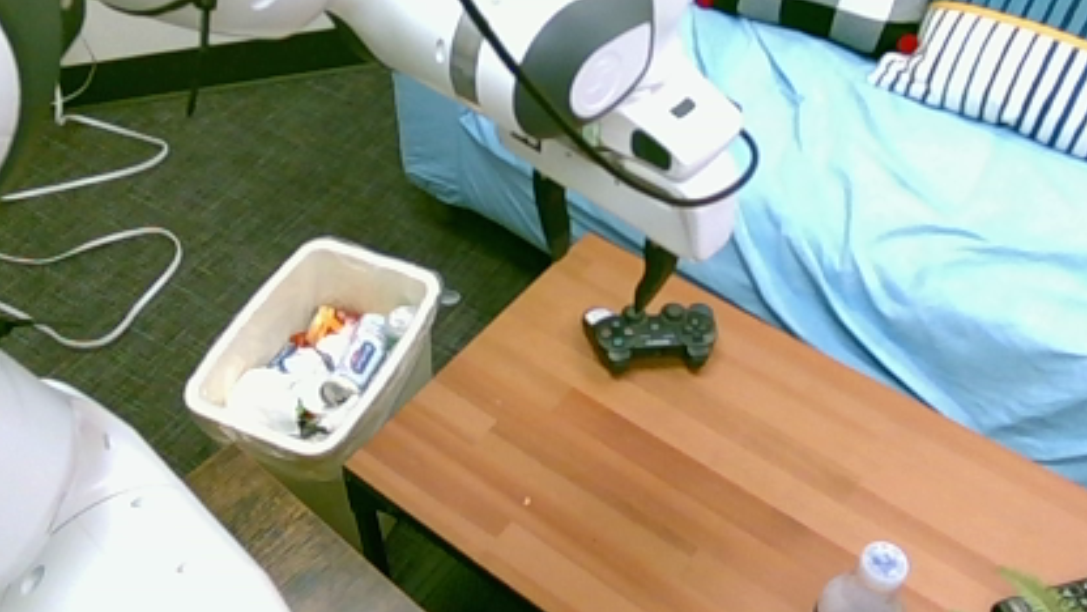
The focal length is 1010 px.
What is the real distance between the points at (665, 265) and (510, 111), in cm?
24.6
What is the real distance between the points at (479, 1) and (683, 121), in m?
0.169
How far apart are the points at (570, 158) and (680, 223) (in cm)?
10.1
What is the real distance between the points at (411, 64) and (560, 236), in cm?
26.6
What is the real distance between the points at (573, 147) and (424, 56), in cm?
18.1
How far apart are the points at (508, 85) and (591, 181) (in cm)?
20.0
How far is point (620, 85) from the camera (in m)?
0.577
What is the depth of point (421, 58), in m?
0.584
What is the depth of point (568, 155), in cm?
73.9
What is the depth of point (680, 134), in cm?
64.2
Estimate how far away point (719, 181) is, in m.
0.666
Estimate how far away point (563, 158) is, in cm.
74.6
